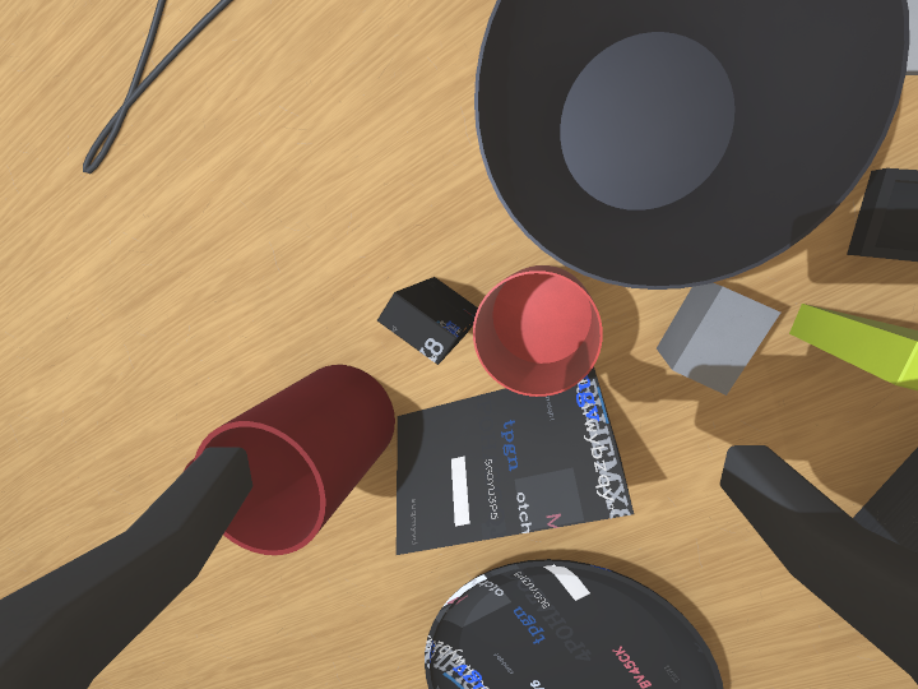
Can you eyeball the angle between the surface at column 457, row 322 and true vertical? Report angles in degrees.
0
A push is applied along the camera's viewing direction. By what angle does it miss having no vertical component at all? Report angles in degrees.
72
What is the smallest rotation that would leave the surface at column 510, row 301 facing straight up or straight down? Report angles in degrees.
0
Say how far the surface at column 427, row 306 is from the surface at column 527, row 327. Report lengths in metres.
0.079
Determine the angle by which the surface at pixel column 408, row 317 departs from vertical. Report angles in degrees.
90
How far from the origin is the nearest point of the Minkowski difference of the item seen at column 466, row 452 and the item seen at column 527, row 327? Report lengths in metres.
0.010
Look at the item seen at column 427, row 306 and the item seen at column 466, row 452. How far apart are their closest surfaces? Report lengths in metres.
0.043
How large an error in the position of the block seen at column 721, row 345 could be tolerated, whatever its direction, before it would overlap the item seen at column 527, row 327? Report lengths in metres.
0.040
